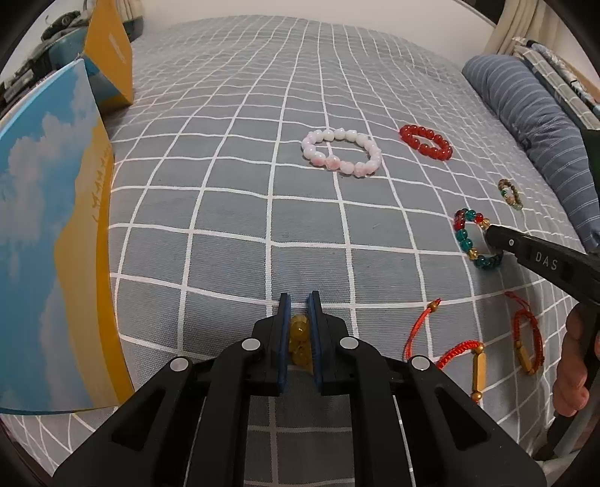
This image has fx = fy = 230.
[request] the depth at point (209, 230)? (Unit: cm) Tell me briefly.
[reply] The distance between the lens and point (209, 230) is 13.5 centimeters.
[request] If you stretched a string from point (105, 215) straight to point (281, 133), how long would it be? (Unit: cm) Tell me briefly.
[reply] Point (281, 133) lies at a distance from point (105, 215) of about 17.0 centimeters.
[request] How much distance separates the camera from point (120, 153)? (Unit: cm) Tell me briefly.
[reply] The camera is separated from point (120, 153) by 16.7 centimeters.
